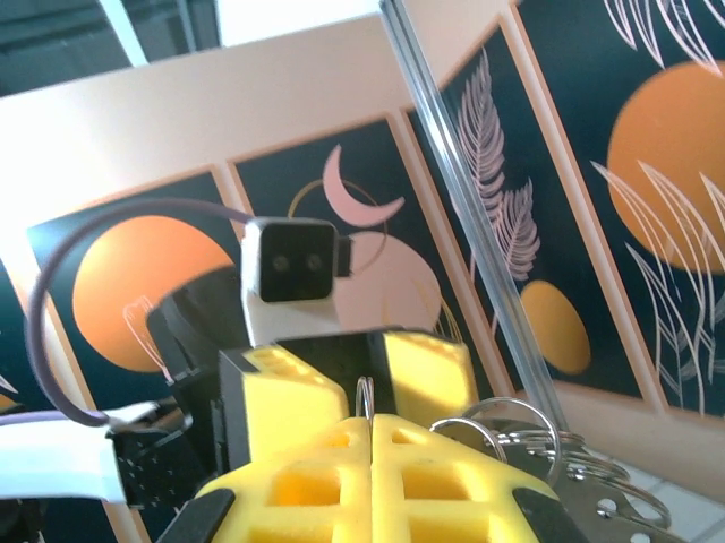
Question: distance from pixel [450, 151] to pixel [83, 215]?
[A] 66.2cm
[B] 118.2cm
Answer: [A] 66.2cm

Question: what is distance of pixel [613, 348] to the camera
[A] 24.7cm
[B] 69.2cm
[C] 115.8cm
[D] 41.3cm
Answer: [B] 69.2cm

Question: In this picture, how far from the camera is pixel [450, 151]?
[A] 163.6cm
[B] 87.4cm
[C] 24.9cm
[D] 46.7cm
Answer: [B] 87.4cm

